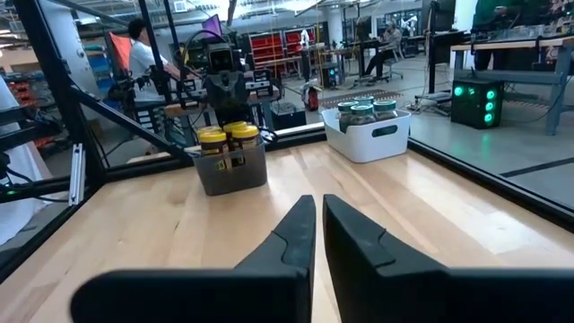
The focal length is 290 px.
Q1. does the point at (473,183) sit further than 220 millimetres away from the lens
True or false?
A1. True.

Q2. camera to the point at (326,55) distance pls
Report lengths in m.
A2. 4.331

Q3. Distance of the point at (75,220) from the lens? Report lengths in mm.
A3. 518

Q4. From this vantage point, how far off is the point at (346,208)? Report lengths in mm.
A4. 91

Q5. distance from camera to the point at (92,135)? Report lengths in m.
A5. 0.683

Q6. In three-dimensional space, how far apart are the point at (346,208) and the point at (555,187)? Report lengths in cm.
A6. 235.0

